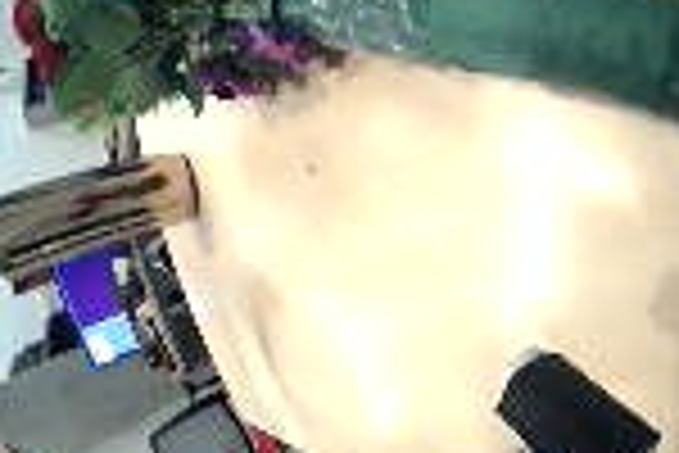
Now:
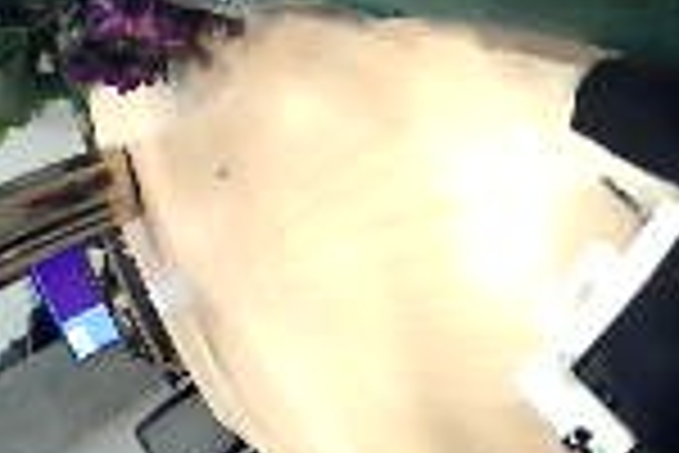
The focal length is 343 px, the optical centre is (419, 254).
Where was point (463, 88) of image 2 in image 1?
[508, 110]
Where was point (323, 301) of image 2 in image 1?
[395, 263]
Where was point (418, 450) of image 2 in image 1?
[464, 385]
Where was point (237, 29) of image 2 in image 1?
[337, 61]
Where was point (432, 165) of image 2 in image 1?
[487, 156]
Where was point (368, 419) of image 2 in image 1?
[422, 364]
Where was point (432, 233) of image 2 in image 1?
[486, 200]
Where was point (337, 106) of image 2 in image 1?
[422, 120]
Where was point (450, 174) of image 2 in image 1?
[499, 161]
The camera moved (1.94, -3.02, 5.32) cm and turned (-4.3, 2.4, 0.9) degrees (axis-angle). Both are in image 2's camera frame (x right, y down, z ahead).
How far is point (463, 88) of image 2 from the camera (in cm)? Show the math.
Same point in image 1: (508, 110)
Lens distortion: too large to triangulate
Depth ≈ 7.5 cm
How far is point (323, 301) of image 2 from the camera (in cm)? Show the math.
Same point in image 1: (395, 263)
Lens distortion: small
With the camera's turn undone = (395, 263) rotated by (4.3, -2.4, -0.9) degrees = (380, 238)
Parallax in y = 238 - 301 = -63 px
Pixels from centre = 238 - 254 = -16 px
Depth = (focal length · move down - pixels from centre · move ahead) / parallax = (343 · (-3.02) - (-16) · 5.32) / (-63) = (-1035.86 - (-85.12)) / (-63) = -950.74 / (-63) = 15.1 cm
